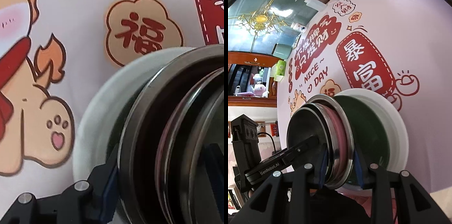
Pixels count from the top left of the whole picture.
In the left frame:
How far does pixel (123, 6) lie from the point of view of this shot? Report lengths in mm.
190 mm
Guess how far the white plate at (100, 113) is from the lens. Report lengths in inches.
6.5 in
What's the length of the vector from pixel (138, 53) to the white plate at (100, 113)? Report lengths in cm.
7.1 cm
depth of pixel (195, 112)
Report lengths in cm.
8.9 cm
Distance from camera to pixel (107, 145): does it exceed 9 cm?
yes
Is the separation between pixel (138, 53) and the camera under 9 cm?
no
